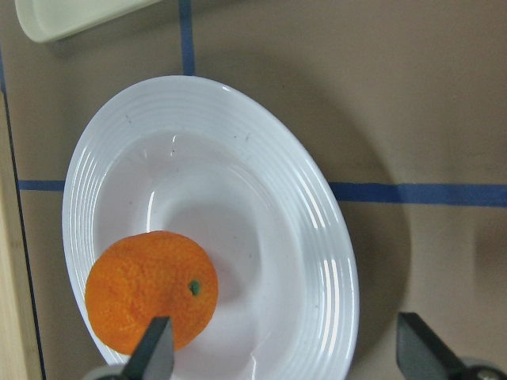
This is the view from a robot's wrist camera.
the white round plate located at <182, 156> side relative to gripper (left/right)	left
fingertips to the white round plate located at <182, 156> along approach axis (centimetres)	7.4
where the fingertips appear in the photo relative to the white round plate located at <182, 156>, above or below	below
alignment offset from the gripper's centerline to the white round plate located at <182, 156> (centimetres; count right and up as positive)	(-5.7, 7.2)
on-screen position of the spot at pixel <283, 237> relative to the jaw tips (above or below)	above
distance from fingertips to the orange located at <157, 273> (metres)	0.074
